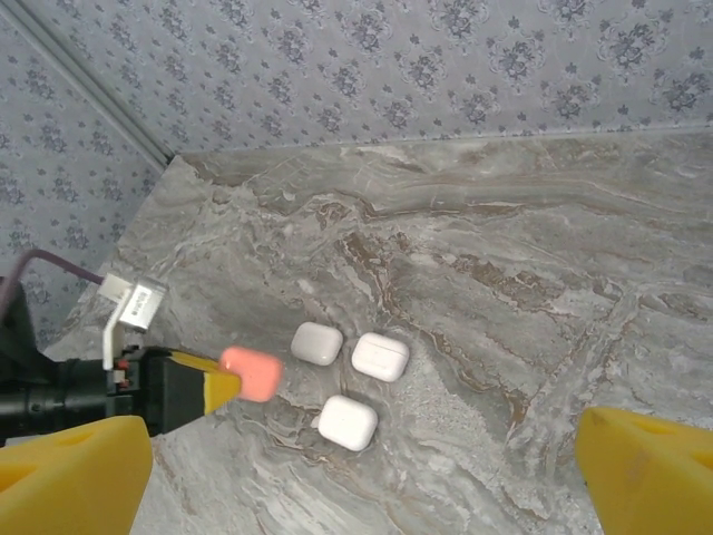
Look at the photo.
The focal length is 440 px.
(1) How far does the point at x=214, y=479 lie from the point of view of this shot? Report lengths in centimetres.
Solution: 47 cm
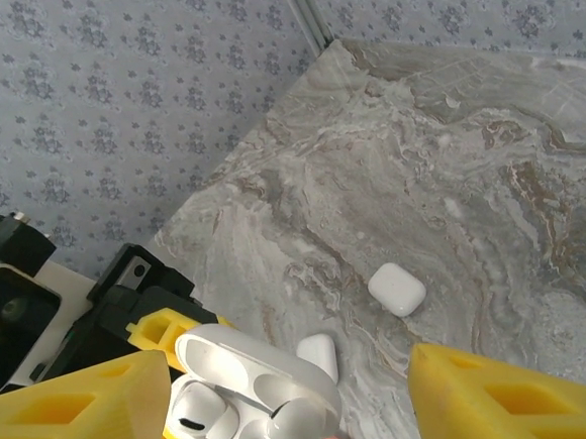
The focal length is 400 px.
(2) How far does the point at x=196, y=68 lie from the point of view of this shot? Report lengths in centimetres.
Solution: 73 cm
